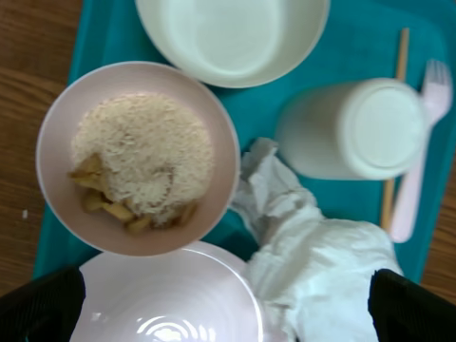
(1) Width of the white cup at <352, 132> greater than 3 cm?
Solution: yes
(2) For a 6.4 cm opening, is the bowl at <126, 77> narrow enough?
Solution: no
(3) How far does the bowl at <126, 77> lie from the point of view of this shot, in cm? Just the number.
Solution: 19.1
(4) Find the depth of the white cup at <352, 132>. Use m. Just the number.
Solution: 0.166
